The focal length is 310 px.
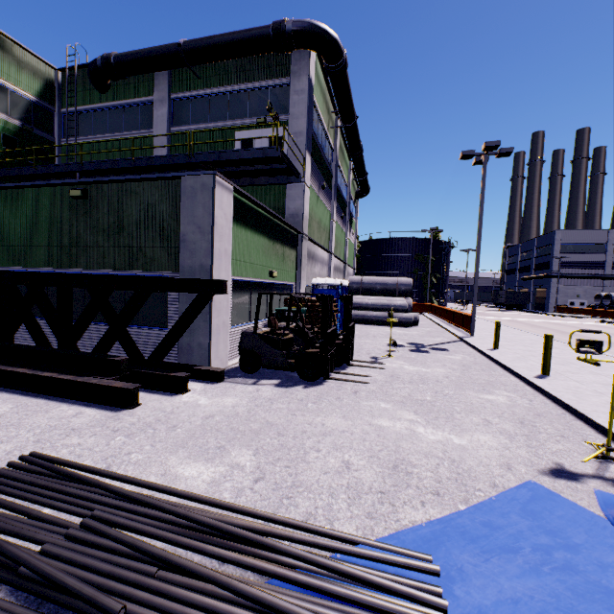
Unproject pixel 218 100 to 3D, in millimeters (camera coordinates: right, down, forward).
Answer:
(-4765, -11101, 16484)

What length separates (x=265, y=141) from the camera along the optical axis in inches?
619

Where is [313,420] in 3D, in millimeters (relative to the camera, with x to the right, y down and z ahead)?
(111, 2032, 5488)

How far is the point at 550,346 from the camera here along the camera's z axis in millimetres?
8828

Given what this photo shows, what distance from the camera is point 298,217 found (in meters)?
15.3

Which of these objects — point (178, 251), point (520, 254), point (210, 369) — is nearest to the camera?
point (210, 369)

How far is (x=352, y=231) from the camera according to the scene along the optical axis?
1361 inches

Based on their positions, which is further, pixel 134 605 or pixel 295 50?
pixel 295 50

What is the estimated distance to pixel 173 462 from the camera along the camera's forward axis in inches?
158

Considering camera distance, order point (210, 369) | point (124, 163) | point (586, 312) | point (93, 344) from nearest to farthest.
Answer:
point (210, 369) < point (93, 344) < point (124, 163) < point (586, 312)

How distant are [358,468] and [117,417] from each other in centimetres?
412

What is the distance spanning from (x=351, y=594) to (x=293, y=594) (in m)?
0.44

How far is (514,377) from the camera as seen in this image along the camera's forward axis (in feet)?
29.8

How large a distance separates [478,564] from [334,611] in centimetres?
140

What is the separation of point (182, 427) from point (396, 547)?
11.9 ft

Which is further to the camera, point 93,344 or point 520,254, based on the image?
point 520,254

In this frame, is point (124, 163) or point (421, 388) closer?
point (421, 388)

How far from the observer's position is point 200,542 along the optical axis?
2.59 m

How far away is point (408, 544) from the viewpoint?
2.81m

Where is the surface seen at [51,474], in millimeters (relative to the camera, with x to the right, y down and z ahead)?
(-2977, 1949, 3574)

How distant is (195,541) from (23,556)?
4.08ft

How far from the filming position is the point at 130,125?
17984 millimetres

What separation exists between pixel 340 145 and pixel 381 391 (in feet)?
76.6
